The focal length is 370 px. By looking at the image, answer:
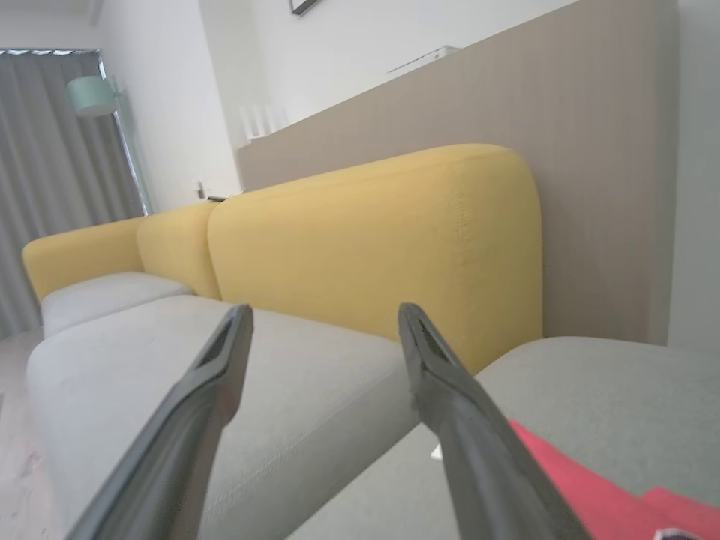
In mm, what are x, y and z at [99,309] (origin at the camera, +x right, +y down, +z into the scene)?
(-1025, 153, 1330)

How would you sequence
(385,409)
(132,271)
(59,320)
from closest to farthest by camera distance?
(385,409), (59,320), (132,271)

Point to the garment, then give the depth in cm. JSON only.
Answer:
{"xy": [592, 496], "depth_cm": 25.5}

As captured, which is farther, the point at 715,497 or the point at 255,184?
the point at 255,184

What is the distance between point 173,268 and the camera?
1.754m

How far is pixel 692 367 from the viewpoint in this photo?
450 millimetres

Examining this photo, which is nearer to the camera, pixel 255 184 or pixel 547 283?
pixel 547 283

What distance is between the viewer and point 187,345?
2.433ft

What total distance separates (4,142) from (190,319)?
2.768m

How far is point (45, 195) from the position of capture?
8.345ft

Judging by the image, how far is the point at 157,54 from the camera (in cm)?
196.7

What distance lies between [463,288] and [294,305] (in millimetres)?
529

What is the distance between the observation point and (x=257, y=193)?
1.190m

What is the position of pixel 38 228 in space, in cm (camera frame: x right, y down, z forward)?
(-244.2, -32.5, 252.1)

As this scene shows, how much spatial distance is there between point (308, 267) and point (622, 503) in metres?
0.773

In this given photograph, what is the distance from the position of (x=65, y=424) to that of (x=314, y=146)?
1065 millimetres

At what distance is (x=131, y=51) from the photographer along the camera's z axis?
88.78 inches

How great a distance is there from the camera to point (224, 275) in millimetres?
1356
